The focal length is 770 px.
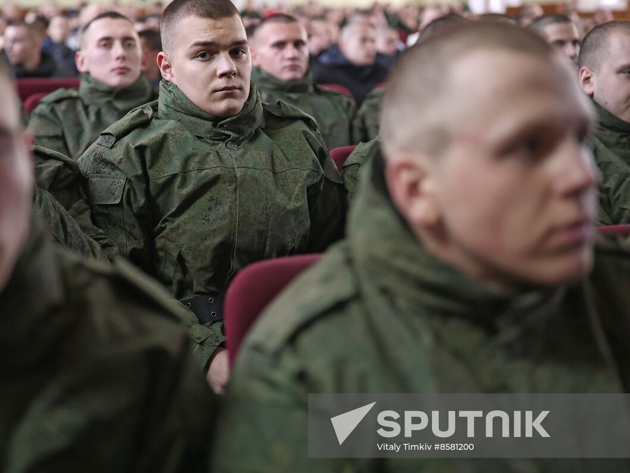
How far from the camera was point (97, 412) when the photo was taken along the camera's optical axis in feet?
2.81

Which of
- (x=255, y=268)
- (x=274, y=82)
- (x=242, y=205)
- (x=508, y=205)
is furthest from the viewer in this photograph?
(x=274, y=82)

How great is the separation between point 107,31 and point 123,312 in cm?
288

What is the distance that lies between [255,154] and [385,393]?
1.33 metres

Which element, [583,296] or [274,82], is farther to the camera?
[274,82]

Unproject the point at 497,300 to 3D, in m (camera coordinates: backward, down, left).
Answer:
(-0.91, 0.07, -0.21)

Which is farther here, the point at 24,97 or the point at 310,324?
the point at 24,97

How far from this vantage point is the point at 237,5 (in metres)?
18.3

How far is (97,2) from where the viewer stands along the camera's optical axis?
16.9 m

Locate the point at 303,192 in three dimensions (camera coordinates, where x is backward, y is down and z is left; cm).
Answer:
(-214, -12, 3)

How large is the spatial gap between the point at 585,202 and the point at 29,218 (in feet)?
2.11

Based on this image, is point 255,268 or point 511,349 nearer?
point 511,349

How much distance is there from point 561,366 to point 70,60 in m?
7.37

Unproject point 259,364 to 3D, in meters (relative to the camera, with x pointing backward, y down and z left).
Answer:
(-0.92, 0.15, 0.07)

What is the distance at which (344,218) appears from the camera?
2263 millimetres

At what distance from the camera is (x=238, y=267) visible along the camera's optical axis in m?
2.10

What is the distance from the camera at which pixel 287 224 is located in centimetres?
211

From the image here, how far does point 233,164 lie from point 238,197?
0.31 feet

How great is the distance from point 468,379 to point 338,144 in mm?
2969

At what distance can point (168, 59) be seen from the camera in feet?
7.62

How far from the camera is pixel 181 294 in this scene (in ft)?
6.99

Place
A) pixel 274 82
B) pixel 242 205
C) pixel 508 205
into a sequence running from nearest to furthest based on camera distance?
pixel 508 205
pixel 242 205
pixel 274 82

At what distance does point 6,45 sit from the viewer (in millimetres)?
5447
